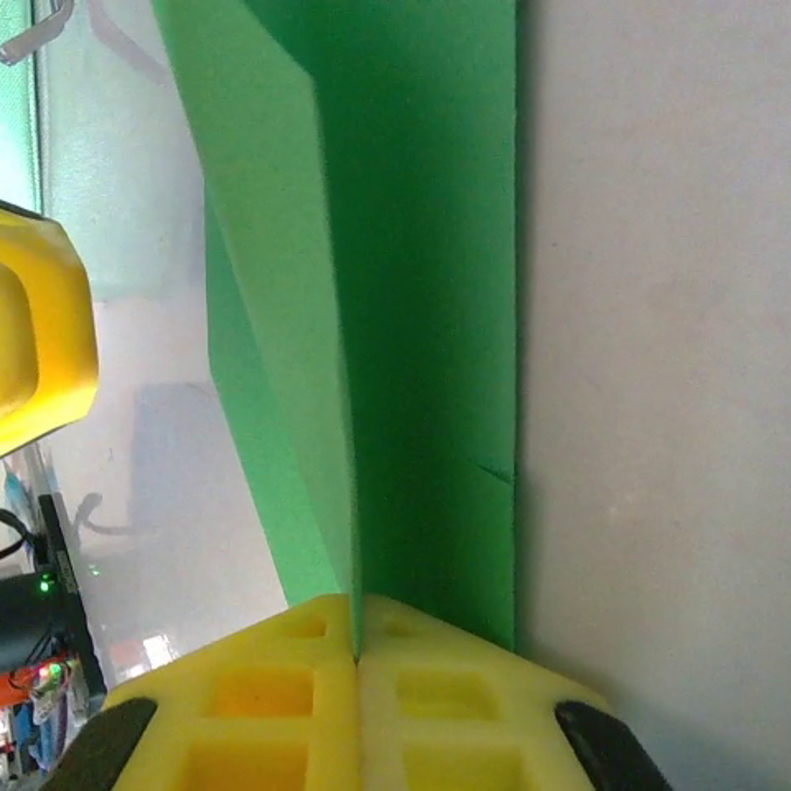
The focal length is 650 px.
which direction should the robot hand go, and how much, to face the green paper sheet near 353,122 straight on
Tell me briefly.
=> The offset is 0.1 centimeters to the left and 6.6 centimeters up.
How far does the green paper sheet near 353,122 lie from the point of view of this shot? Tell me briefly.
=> Roughly 9.1 centimeters from the viewpoint.
